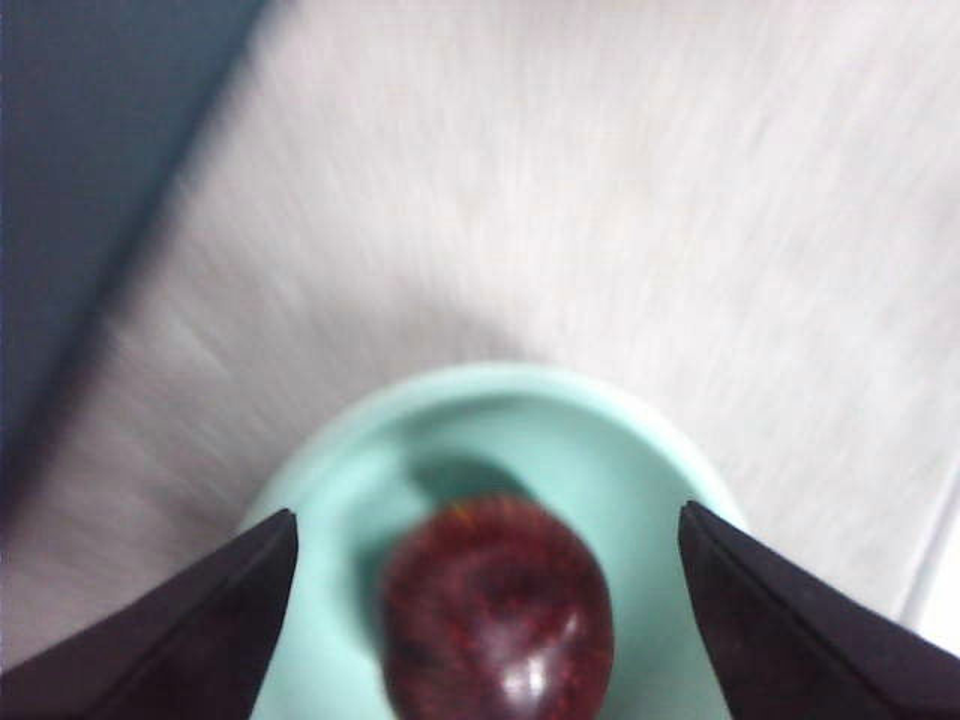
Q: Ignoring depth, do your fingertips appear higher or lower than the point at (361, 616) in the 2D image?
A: Higher.
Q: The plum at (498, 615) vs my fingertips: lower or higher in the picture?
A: Lower.
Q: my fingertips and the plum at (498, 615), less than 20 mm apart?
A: Nope.
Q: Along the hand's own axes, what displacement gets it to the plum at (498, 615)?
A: Right: 1 mm, down: 33 mm and forward: 15 mm.
